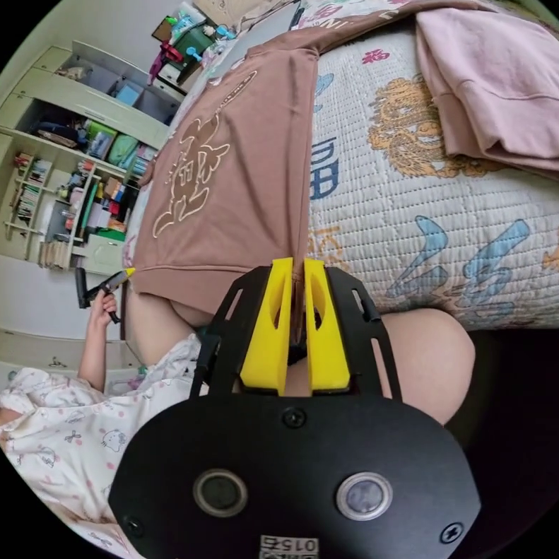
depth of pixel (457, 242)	15.6 cm
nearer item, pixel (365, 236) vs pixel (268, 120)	Pixel (365, 236)
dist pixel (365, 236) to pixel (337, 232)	3.7 cm
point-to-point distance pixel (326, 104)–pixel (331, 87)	5.8 cm
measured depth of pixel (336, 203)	23.5 cm
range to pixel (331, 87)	25.7 cm
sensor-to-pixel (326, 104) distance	25.9 cm
